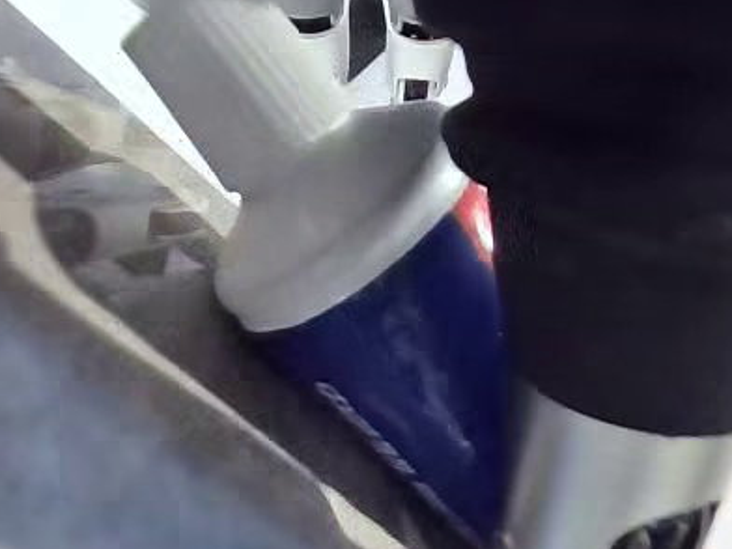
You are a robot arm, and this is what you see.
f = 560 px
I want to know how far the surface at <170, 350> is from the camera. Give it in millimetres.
around 81 millimeters
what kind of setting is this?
a cramped, cluttered spot seen close up
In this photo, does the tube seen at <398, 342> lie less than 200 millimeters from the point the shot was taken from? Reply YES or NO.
YES
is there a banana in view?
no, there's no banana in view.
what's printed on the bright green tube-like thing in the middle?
it's dark blue, not green
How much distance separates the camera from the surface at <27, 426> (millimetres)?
around 83 millimeters
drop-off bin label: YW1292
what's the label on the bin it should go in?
YW1292
